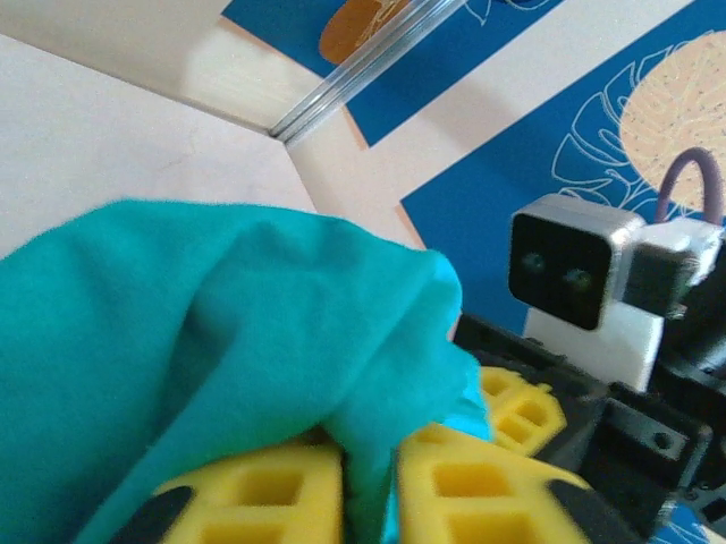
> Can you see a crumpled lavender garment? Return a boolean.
False
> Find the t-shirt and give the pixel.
(227, 305)
